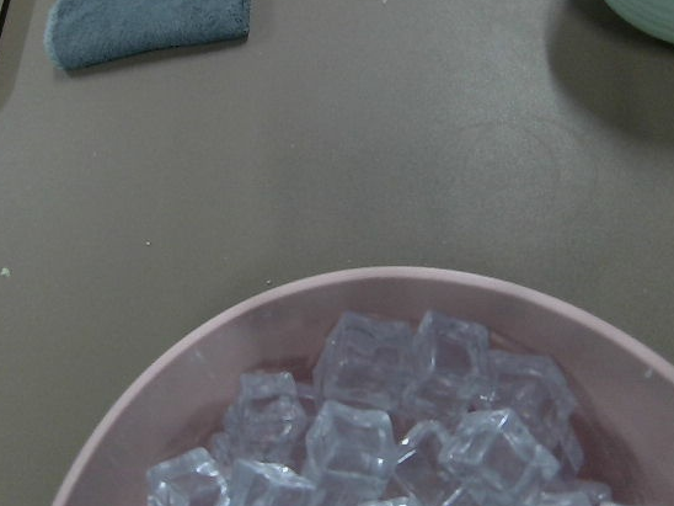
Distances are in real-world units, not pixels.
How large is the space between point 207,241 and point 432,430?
159 millimetres

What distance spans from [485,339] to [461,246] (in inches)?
3.74

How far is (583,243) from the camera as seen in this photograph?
249mm

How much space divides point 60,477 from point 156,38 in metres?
0.235

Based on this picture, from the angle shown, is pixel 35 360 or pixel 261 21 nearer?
pixel 35 360

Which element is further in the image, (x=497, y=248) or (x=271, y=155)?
(x=271, y=155)

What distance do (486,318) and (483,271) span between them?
93mm

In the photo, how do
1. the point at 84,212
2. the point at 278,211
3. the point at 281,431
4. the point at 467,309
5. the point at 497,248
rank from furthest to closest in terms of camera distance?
the point at 84,212 > the point at 278,211 > the point at 497,248 > the point at 281,431 > the point at 467,309

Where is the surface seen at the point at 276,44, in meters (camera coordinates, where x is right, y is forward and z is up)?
(-0.034, 0.315, 0.116)

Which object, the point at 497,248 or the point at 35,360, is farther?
the point at 35,360

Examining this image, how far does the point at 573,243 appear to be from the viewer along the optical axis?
0.250 meters

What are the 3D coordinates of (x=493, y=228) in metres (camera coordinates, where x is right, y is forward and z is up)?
(0.071, 0.259, 0.011)

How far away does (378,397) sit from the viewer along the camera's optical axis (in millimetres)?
177

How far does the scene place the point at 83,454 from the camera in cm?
16.1

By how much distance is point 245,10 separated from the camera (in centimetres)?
32.0

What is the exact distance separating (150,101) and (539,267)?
8.89 inches

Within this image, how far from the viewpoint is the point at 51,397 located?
0.905 feet

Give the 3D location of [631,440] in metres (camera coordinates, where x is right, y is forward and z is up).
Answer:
(0.085, 0.166, -0.054)

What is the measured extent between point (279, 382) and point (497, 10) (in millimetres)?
224

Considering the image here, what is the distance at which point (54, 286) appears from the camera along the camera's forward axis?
11.61 inches

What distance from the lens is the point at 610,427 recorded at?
170 millimetres

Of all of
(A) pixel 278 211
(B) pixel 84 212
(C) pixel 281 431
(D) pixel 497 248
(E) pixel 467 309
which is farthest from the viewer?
(B) pixel 84 212

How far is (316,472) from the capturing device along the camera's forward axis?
0.174 metres
